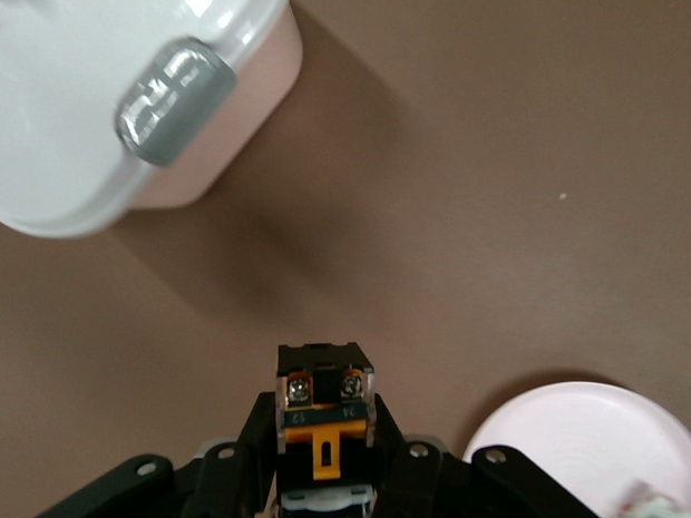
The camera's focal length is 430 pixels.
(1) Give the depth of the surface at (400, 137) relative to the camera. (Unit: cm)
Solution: 35.5
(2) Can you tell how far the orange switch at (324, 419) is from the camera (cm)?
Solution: 11.5
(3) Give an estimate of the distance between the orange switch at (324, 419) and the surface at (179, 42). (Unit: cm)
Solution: 19.8
